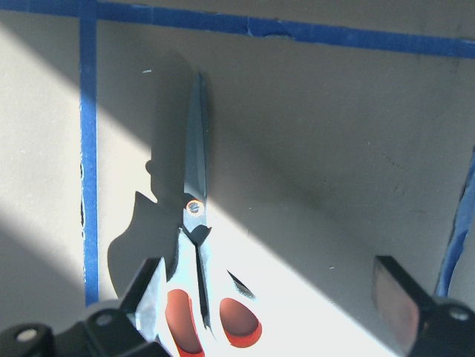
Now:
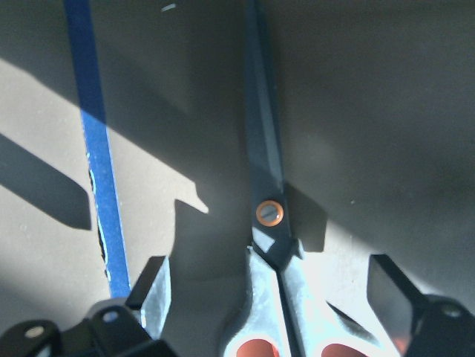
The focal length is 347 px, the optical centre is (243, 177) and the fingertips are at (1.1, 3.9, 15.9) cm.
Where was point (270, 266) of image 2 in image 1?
[192, 242]
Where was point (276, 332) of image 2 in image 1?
[191, 286]
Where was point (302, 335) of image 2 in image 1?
[207, 290]
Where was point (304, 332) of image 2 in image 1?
[208, 287]
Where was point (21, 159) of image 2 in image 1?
[35, 150]
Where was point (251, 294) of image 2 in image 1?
[178, 258]
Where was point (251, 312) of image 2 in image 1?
[176, 271]
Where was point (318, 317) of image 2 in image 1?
[219, 280]
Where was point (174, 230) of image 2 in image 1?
[133, 211]
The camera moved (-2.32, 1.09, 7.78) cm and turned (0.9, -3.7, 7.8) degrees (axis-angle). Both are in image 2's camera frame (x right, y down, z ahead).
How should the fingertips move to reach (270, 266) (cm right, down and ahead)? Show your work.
Match in image 1: (192, 242)
Lens distortion: small
Without the rotation = (192, 242) rotated by (-0.9, 3.7, -7.8) degrees = (224, 252)
Shift in x = 224 − 270 = -46 px
Pixels from centre = 224 − 243 = -19 px
Depth = (focal length × move right − pixels from centre × move ahead) / shift = (347 × (-2.32) − (-19) × 7.78) / (-46) = (-805.04 − (-147.82)) / (-46) = -657.22 / (-46) = 14.3 cm
Right of the camera = (x − centre x) × depth / focal length = (270 − 243) × 14.3 / 347 = 1.1 cm
Down from the camera = (y − centre y) × depth / focal length = (266 − 177) × 14.3 / 347 = 3.7 cm
From the fingertips = (right, down, depth) − fingertips = (1.1, 3.7, 14.3) − (1.1, 3.9, 15.9) = (0.0, -0.2, -1.6) cm
Between the fingers? yes
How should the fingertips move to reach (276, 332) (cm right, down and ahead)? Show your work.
Match in image 1: (191, 286)
Lens distortion: small
Without the rotation = (191, 286) rotated by (-0.9, 3.7, -7.8) degrees = (229, 296)
Shift in x = 229 − 276 = -47 px
Pixels from centre = 229 − 243 = -14 px
Depth = (focal length × move right − pixels from centre × move ahead) / shift = (347 × (-2.32) − (-14) × 7.78) / (-47) = (-805.04 − (-108.92)) / (-47) = -696.12 / (-47) = 14.8 cm
Right of the camera = (x − centre x) × depth / focal length = (276 − 243) × 14.8 / 347 = 1.4 cm
Down from the camera = (y − centre y) × depth / focal length = (332 − 177) × 14.8 / 347 = 6.6 cm
From the fingertips = (right, down, depth) − fingertips = (1.4, 6.6, 14.8) − (1.1, 3.9, 15.9) = (0.3, 2.7, -1.1) cm
Between the fingers? no
